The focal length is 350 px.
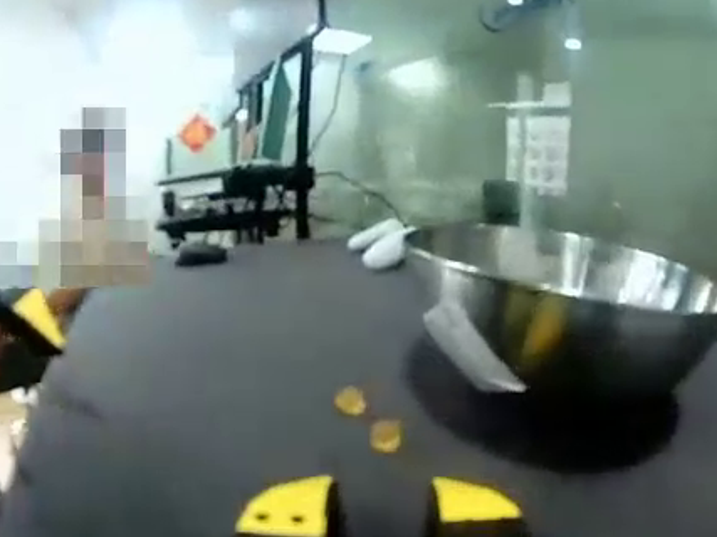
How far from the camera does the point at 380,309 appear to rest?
1.136ft

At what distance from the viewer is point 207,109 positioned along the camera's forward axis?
302.2cm

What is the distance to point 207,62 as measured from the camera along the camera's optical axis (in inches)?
109.77

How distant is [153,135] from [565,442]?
367.1 cm

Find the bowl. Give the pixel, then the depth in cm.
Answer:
(570, 309), 10.3 cm

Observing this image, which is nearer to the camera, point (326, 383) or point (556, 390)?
point (556, 390)

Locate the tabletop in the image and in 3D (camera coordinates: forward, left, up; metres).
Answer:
[202,366], at (0.229, 0.113, -0.067)

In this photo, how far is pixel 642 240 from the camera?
1.375 feet

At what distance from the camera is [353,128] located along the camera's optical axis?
3.862 ft

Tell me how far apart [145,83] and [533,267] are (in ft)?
11.950

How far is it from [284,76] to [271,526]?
93.0 centimetres

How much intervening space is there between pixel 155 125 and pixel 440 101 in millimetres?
3092

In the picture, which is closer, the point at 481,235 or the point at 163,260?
the point at 481,235

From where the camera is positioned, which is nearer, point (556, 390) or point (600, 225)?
point (556, 390)

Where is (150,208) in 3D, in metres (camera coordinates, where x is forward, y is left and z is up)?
(3.014, 2.035, 0.648)

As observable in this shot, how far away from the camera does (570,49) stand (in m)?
0.461

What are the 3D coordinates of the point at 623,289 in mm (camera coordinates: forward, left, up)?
(205, -192, -8)

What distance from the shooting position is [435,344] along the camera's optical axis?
0.267 m

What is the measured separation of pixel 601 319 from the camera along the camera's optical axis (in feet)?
0.318
